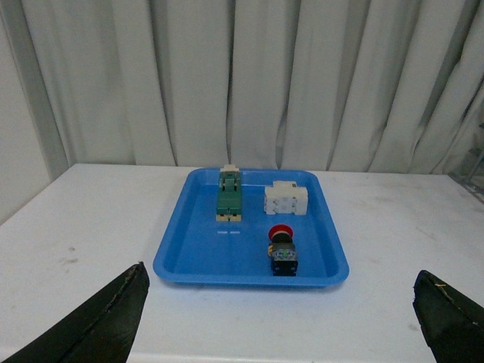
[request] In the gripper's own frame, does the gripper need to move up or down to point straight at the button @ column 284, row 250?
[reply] down
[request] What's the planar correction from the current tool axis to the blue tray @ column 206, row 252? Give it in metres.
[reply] left 0.070, then down 0.259
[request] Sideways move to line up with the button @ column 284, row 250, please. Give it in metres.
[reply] right 0.044
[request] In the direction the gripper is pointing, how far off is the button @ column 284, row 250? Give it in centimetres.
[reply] 28.6
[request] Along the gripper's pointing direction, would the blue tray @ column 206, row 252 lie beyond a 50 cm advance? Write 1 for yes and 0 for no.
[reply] 0
